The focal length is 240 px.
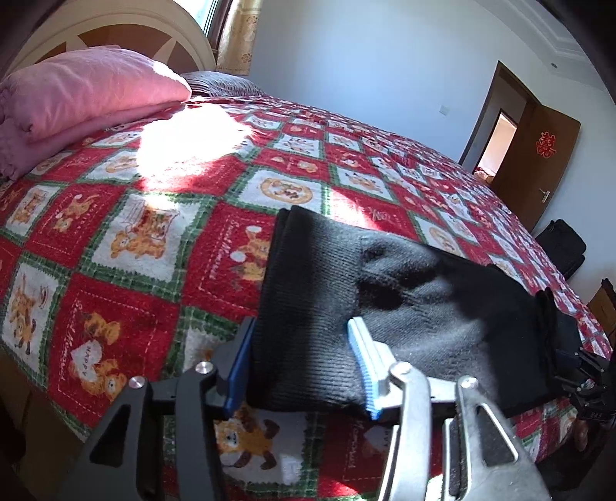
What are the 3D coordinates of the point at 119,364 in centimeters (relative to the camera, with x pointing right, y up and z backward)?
(-9.3, -5.2, -8.7)

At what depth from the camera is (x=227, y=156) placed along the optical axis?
239 millimetres

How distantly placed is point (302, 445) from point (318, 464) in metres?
0.014

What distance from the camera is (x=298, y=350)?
10.2 cm

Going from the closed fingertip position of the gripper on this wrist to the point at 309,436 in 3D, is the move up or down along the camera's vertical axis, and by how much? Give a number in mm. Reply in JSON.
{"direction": "down", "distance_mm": 49}

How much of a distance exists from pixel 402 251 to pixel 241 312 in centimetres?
11.4

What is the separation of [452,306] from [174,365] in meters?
0.182

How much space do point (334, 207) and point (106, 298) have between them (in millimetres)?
193

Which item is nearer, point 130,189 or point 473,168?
point 130,189

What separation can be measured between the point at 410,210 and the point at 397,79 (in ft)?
6.841

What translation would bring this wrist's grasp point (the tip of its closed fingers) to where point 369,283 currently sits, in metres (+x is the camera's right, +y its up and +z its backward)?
(0.041, 0.023, -0.004)

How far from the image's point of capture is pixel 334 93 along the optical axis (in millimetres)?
1643

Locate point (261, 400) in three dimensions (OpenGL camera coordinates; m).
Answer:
(-0.018, -0.061, -0.091)

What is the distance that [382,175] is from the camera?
352 millimetres

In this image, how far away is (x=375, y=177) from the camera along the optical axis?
1.067 ft

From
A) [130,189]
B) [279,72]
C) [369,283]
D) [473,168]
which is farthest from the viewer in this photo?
[473,168]

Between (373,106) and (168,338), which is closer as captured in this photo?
(168,338)

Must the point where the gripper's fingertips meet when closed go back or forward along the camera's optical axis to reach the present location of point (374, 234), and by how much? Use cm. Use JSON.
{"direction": "forward", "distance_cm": 2.9}

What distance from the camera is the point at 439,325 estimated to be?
0.135 meters

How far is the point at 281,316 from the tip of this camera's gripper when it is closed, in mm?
25

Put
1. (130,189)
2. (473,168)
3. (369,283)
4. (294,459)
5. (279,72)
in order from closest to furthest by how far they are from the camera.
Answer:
(294,459) → (369,283) → (130,189) → (279,72) → (473,168)

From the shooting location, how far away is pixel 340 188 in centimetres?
24.5

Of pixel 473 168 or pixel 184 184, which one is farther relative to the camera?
pixel 473 168

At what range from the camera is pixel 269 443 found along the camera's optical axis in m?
0.085

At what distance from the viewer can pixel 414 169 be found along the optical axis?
1.729ft

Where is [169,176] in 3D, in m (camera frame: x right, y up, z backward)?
(-0.122, 0.079, -0.183)

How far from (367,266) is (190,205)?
0.133 metres
